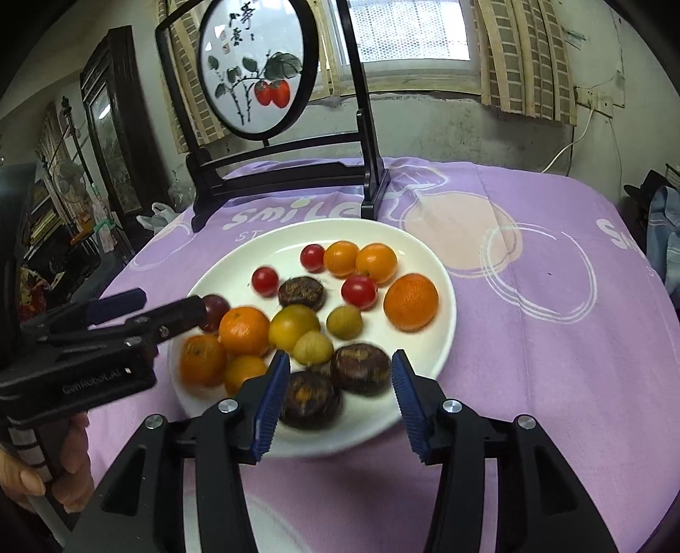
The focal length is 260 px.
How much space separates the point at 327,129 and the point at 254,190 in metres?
0.652

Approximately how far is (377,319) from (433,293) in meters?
0.056

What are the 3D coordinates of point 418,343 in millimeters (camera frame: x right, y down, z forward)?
(59, 40, 190)

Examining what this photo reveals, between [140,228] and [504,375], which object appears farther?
[140,228]

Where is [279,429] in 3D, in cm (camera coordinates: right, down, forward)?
(-4.3, 9.7, 16.0)

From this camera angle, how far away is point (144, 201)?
114.6cm

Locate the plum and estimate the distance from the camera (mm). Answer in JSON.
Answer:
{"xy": [215, 310], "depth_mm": 218}

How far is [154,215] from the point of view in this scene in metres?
1.053

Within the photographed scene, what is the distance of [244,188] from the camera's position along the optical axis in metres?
0.444

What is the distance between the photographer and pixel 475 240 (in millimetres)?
264

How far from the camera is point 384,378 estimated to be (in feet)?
0.516

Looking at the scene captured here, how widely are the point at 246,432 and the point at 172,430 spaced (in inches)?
1.08

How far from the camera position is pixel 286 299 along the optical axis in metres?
0.227

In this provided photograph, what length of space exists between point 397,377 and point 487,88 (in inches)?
34.43

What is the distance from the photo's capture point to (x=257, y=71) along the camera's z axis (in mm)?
266

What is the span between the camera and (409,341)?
0.196 meters

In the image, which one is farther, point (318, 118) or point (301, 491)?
point (318, 118)

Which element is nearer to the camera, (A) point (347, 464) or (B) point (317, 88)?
(A) point (347, 464)
